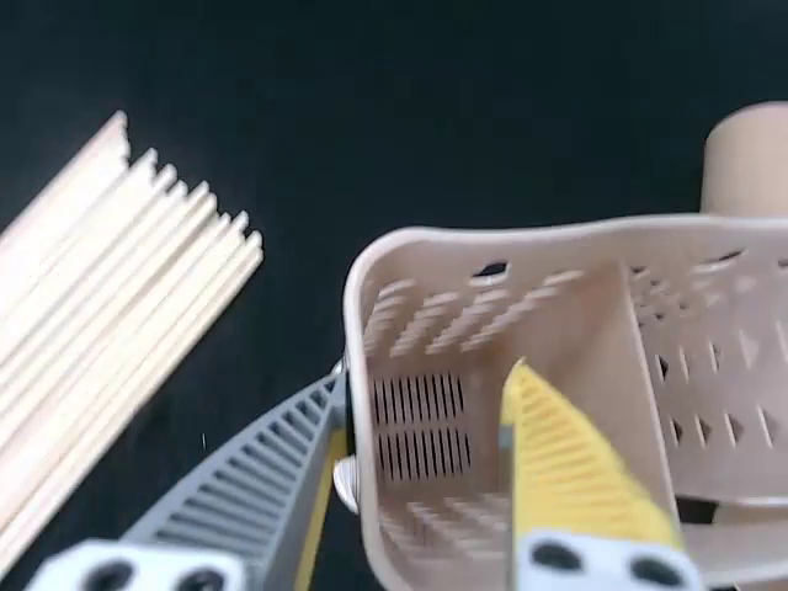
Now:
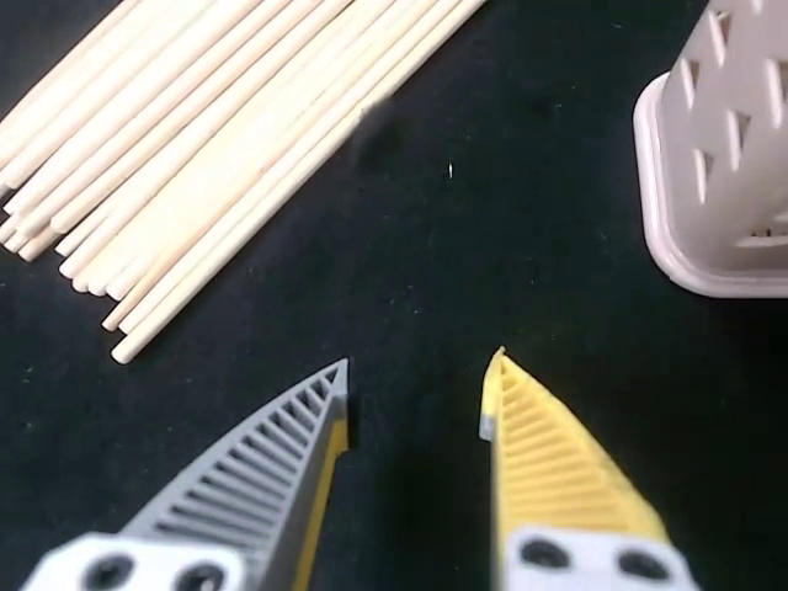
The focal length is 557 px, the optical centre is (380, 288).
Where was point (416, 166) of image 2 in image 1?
[180, 438]
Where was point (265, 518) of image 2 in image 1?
on the gripper
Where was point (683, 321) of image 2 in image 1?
[353, 533]
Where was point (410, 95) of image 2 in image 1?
[174, 381]
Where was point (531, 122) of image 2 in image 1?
[259, 397]
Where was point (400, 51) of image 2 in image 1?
[165, 348]
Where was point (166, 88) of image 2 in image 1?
out of view
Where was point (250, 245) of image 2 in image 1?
[58, 514]
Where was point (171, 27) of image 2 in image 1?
out of view
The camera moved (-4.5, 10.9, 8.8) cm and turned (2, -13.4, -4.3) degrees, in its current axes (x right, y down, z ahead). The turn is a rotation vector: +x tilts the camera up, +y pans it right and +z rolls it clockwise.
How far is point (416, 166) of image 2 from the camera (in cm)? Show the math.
Same point in image 1: (180, 438)
Lens distortion: small
Without the rotation = (180, 438) rotated by (-2, 13.4, 4.3) degrees = (306, 440)
Shift in y = 440 - 166 = 274 px
Pixels from centre = 440 - 288 = 152 px
Depth = (focal length * move down - pixels from centre * move ahead) / shift = (557 * 10.9 - 152 * 8.8) / 274 = (6071.3 - 1337.6) / 274 = 4733.7 / 274 = 17.3 cm
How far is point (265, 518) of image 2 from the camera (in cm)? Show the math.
Same point in image 1: it moves with the camera, so can't triangulate
Depth by eye ~ 8.6 cm
